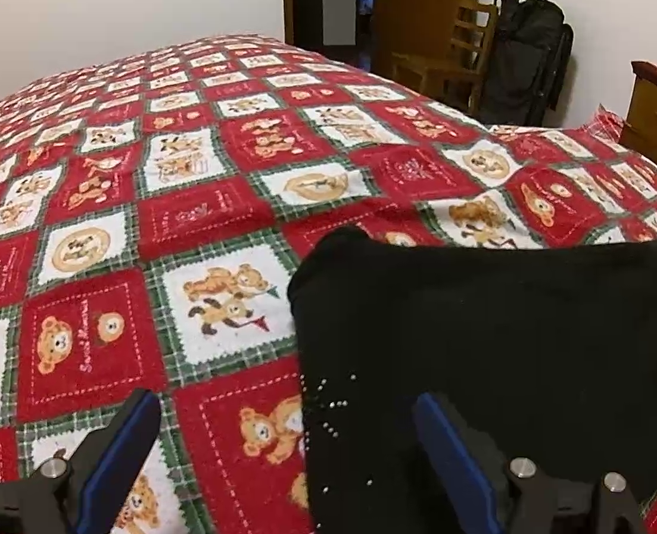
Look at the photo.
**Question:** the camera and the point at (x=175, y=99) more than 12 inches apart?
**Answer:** yes

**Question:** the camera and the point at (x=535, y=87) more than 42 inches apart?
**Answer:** yes

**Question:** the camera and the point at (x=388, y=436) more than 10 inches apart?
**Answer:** no

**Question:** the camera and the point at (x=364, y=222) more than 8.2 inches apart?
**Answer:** yes

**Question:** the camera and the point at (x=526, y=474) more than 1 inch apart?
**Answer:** yes

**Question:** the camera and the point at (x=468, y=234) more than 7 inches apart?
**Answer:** yes

